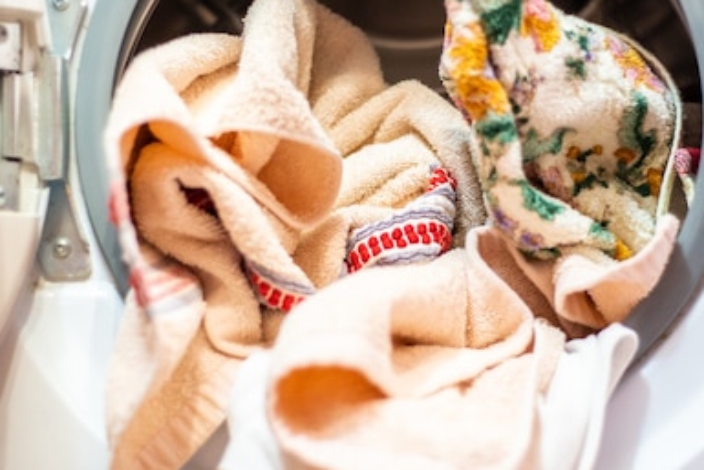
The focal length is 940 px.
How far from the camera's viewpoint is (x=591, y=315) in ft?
2.05

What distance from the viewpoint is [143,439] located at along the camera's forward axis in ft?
1.86

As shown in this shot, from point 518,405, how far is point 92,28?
0.37 metres

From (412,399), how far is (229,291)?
146mm

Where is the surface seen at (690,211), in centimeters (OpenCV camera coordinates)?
(22, -2, 61)

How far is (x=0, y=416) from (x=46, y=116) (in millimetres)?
196

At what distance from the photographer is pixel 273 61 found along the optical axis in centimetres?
62

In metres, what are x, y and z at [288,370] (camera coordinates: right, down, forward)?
(-0.03, 0.07, 0.49)

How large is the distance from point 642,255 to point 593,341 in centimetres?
6

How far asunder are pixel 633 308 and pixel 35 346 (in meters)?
0.39

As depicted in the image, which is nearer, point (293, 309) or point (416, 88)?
point (293, 309)

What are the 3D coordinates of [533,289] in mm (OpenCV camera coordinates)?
(126, 38, 660)

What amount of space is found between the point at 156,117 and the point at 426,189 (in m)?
0.25

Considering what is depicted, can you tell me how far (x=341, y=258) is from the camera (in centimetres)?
67

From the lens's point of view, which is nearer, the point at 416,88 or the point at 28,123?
the point at 28,123

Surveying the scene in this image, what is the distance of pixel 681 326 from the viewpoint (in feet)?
1.96

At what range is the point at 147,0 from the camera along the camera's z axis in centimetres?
64

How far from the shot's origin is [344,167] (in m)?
0.72

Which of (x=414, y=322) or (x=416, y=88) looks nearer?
(x=414, y=322)

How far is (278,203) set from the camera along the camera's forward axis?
62cm

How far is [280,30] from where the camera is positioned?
25.8 inches
